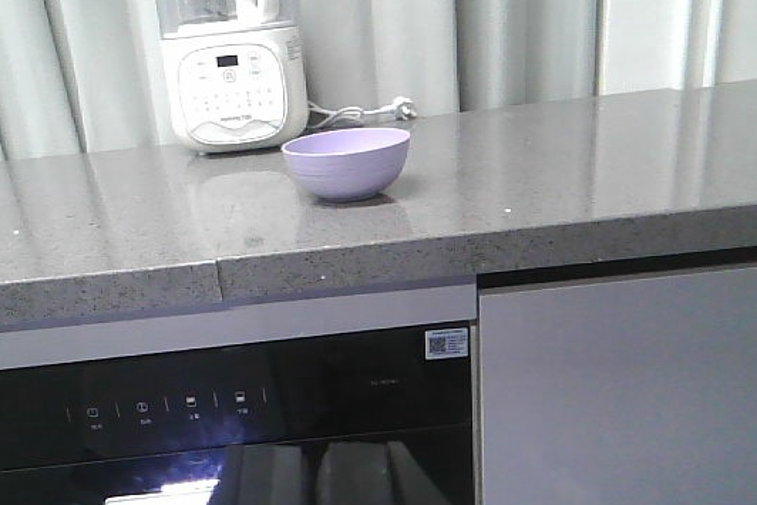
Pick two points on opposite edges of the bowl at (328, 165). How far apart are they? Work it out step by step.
Actual span ≈ 11.8 cm
Endpoints: (286, 165), (403, 165)
Span in pixels = 403 - 286 = 117 px
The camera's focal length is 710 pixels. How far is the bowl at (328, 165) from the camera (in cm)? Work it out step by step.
Distance from the camera = focal length · actual span / span in pixels = 710 · 11.8 / 117 = 71.6 cm
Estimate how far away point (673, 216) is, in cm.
60.1
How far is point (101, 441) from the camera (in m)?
0.698
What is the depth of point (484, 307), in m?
0.641
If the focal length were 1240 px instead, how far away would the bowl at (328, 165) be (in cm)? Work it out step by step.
Distance from the camera = focal length · actual span / span in pixels = 1240 · 11.8 / 117 = 125.1 cm
